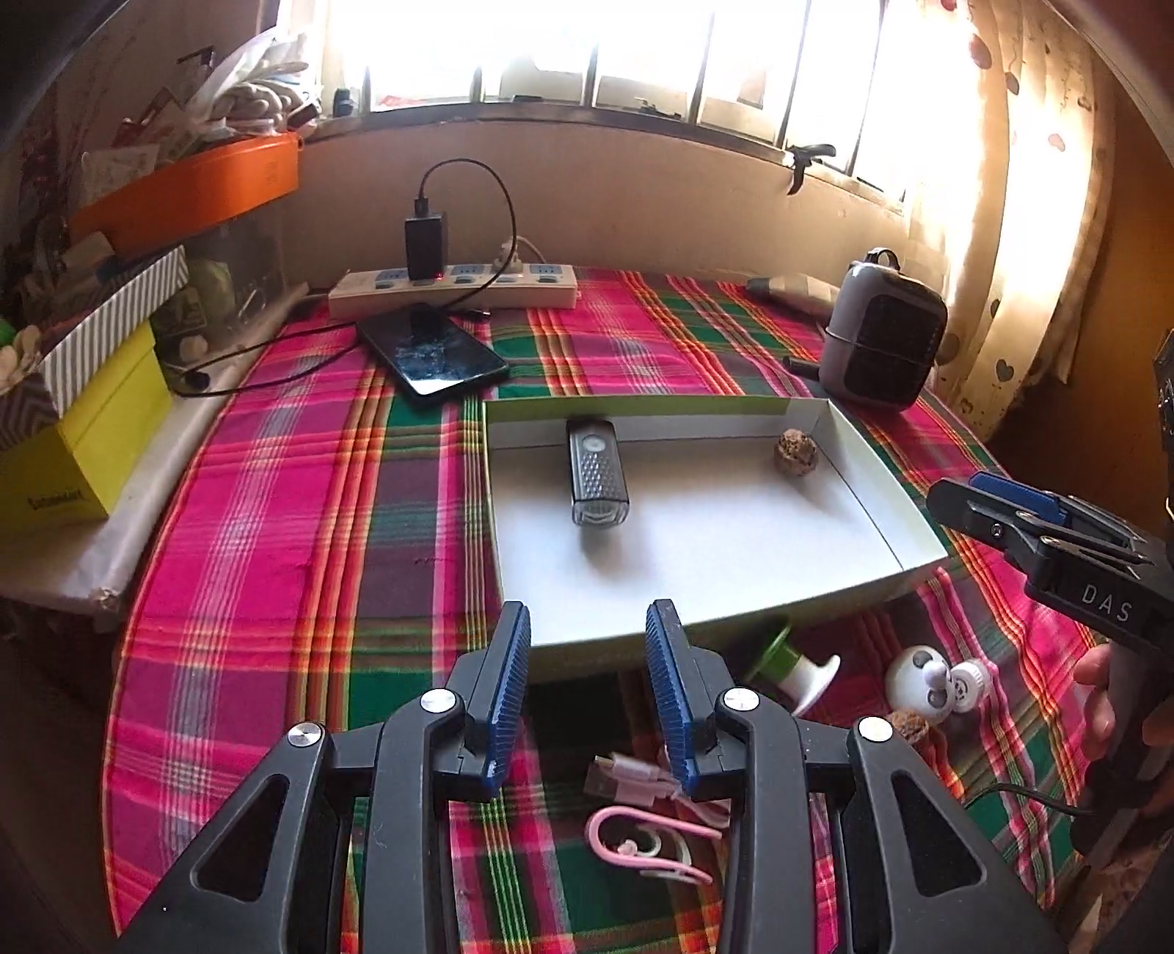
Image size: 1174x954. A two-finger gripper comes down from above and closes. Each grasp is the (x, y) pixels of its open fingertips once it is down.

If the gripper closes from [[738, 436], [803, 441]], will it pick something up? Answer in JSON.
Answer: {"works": false, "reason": "misses"}

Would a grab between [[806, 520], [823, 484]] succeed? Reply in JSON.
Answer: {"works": false, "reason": "slips"}

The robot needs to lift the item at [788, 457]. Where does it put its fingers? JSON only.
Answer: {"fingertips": [[753, 445], [828, 487]]}

